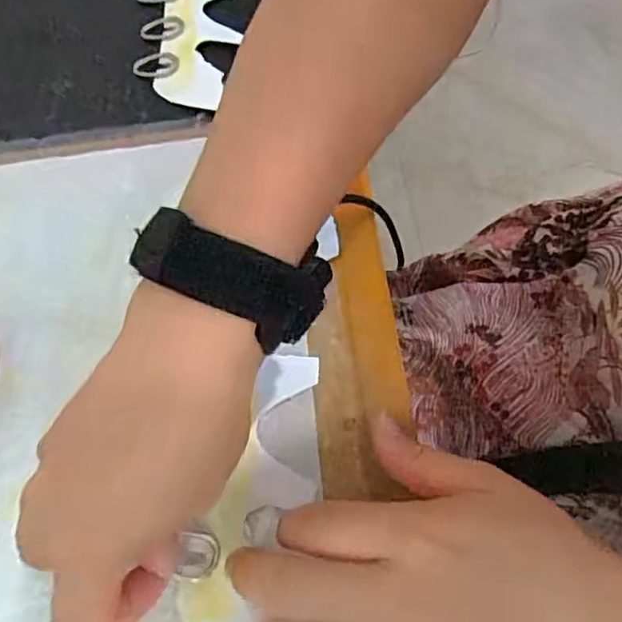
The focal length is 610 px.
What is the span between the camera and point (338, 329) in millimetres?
320

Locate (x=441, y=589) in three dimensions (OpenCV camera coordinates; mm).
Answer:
(46, 93, 211)

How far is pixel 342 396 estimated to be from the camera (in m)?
0.308

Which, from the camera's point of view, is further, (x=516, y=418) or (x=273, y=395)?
(x=516, y=418)

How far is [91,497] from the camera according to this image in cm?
21.8

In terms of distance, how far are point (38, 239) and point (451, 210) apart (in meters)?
1.060

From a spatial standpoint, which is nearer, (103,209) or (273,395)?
(273,395)

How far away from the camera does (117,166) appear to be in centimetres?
38.7

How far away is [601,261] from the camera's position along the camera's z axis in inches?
14.41

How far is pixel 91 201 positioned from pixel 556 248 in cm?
31.1

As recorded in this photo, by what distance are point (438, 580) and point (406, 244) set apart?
3.750 ft

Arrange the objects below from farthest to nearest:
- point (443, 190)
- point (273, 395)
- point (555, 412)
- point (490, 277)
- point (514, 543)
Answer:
point (443, 190) > point (490, 277) > point (555, 412) > point (273, 395) > point (514, 543)

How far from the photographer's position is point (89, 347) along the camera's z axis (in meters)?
0.339

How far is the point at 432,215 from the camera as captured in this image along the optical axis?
1.310 m

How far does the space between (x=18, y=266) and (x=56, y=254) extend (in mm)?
19

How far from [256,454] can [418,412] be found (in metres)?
0.185

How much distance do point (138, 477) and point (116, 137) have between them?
253 mm

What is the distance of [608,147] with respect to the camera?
1411mm

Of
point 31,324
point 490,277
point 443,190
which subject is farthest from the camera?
point 443,190

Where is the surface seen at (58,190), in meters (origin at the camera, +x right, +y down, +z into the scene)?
(-0.140, -0.072, 0.385)

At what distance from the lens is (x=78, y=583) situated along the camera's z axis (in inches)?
9.01

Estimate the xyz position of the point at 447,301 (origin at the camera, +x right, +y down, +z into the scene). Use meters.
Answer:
(0.101, -0.008, 0.437)

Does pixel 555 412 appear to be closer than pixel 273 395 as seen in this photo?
No
